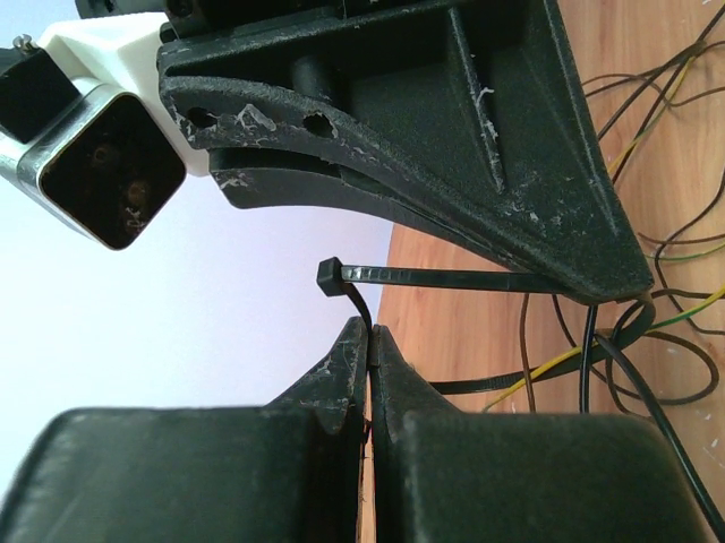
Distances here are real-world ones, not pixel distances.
direct distance the spot at pixel x=653, y=119–the spot at pixel x=225, y=118	27.5 centimetres.
farthest of the spot at pixel x=646, y=152 and the spot at pixel x=225, y=118	The spot at pixel x=646, y=152.
depth at the spot at pixel x=599, y=491	3.0 centimetres.
the spot at pixel x=653, y=119 depth from viewpoint	27.5 centimetres.
estimated depth of the spot at pixel x=292, y=125	11.1 centimetres.
camera-to-spot at pixel x=308, y=223 distance	72.4 centimetres.
